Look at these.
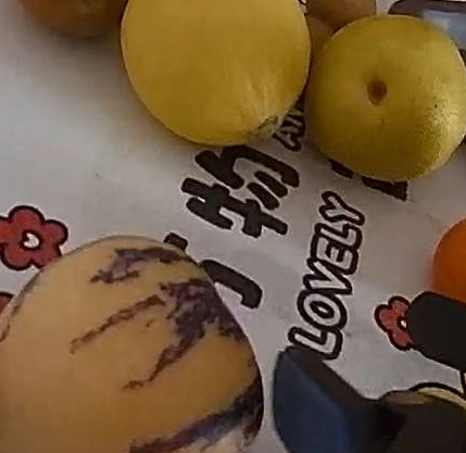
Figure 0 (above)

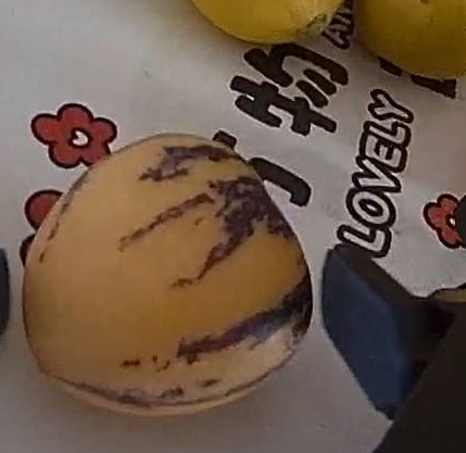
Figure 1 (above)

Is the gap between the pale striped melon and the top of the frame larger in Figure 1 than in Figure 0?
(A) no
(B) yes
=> A
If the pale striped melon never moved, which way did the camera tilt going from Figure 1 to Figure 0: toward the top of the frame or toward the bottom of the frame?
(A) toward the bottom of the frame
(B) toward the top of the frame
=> B
